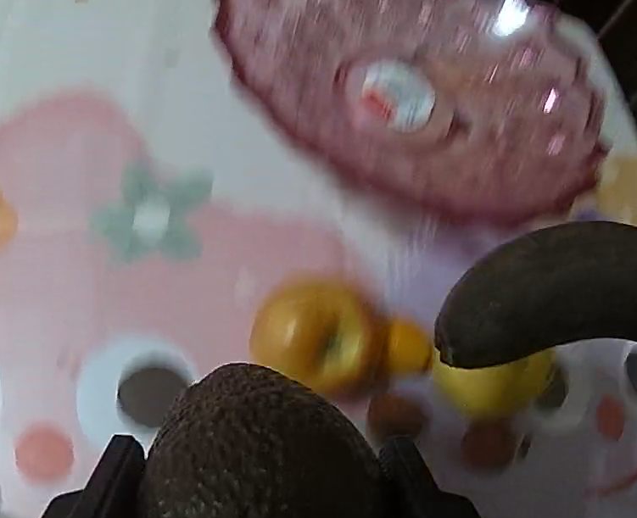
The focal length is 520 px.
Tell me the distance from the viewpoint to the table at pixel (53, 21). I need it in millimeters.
336 millimetres
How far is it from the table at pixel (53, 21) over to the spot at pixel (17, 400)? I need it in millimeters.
283 millimetres
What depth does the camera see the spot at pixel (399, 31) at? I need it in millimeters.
388 millimetres
